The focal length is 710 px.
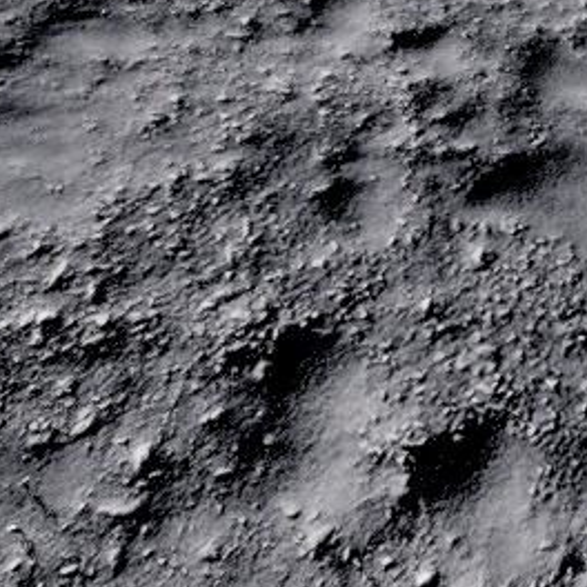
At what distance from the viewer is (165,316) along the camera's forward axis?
4.33 meters

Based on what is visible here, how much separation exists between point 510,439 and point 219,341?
5.60 ft

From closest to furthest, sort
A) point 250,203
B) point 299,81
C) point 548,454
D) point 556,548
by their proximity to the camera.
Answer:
point 556,548
point 548,454
point 250,203
point 299,81

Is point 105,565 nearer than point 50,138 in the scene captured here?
Yes

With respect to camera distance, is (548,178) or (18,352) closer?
(18,352)

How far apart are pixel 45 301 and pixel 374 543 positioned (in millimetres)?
2277

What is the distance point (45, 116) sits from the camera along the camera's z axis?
541 cm

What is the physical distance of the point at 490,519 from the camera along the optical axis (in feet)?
11.7

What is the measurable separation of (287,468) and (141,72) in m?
3.52

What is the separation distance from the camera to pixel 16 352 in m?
4.20

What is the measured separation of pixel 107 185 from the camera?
497cm

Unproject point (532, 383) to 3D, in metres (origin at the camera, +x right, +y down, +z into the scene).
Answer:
(1.40, 0.52, 4.02)

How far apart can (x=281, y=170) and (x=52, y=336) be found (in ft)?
5.98

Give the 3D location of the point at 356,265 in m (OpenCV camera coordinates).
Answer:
(0.43, -0.19, 4.56)

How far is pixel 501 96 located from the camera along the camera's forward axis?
5742 mm

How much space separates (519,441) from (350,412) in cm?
93

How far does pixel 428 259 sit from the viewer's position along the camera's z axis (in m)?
4.59

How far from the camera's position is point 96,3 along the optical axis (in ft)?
21.2

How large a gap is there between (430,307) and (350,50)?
288 cm

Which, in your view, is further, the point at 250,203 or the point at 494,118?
the point at 494,118

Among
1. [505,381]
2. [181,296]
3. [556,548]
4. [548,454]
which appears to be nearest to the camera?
[556,548]

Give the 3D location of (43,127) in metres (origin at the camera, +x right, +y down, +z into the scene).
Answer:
(-1.68, -1.19, 5.32)

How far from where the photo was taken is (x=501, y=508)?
3.59 metres
